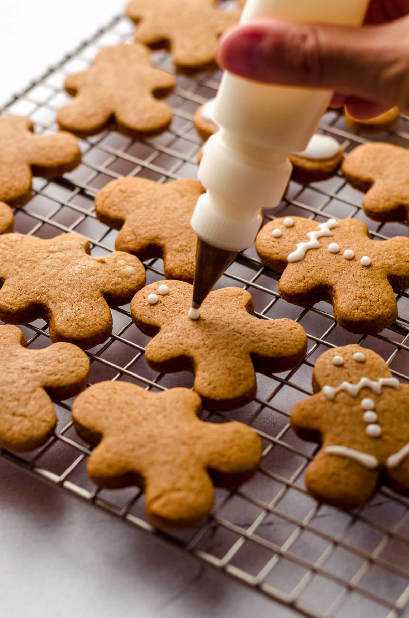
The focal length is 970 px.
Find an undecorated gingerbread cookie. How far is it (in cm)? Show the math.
Location: (163, 449)
Edges: (72, 410), (241, 482)
Apparent size = √((241 - 72)² + (482 - 410)²) = 184 px
True size ≈ 6.6 cm
Distance from the camera = focal length × true size / apparent size = 970 × 6.6 / 184 = 34.8 cm
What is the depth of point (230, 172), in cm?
32.0
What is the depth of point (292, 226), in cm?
42.1
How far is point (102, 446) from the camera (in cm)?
35.2
